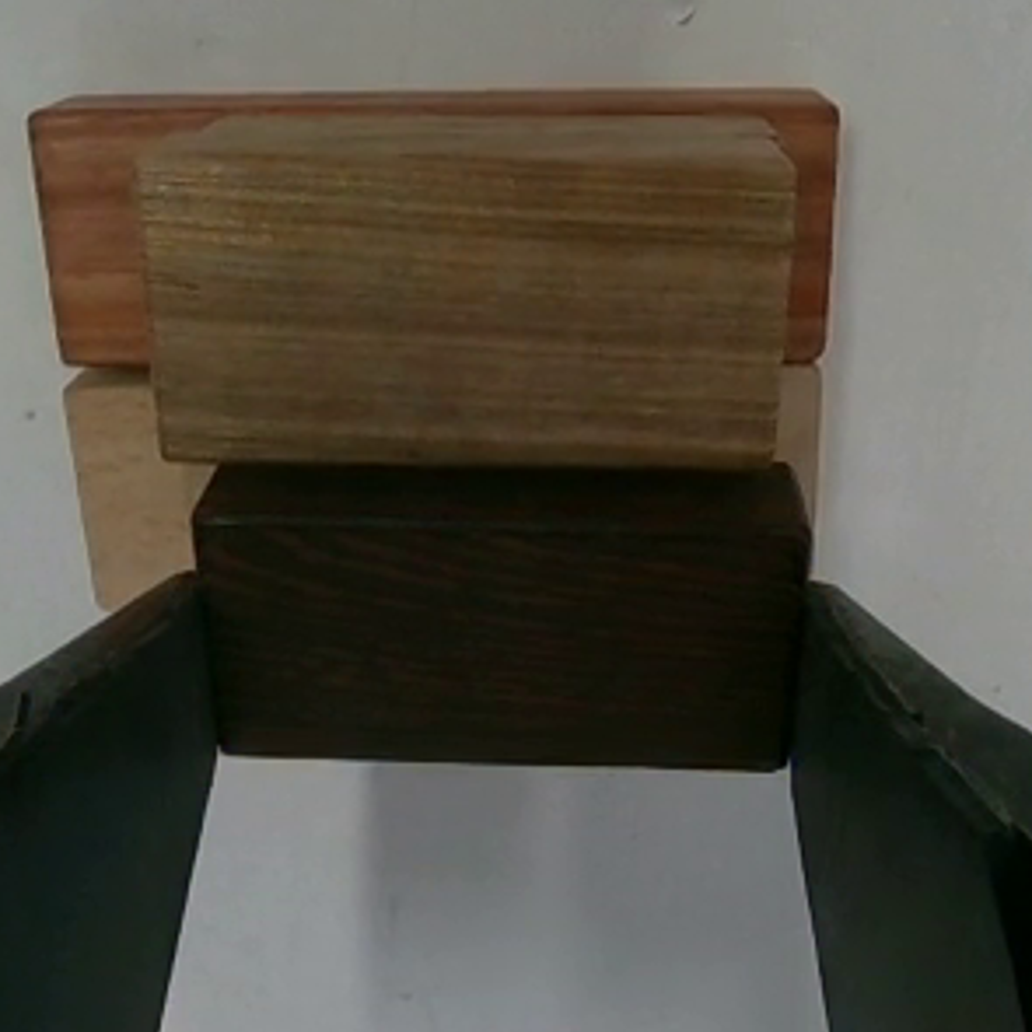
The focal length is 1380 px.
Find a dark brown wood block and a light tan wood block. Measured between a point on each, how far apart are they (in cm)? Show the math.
Dark brown wood block: pixel (474, 617), depth ≈ 13.7 cm
Light tan wood block: pixel (379, 288), depth ≈ 12.6 cm
Difference in the image plane ≈ 3.2 cm
Depth difference = 13.7 − 12.6 = 1.1 cm
Distance = √(difference in the image plane² + depth difference²) = √(3.2² + 1.1²) = 3.4 cm
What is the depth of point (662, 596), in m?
0.135
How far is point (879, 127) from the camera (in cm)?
16.3
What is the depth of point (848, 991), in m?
0.115
